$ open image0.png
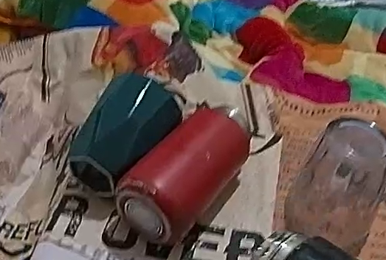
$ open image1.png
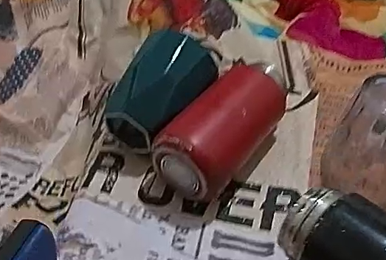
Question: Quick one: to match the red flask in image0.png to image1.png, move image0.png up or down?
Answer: Up.

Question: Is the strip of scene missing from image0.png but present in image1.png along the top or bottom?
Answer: Bottom.

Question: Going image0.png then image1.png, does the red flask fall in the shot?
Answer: No.

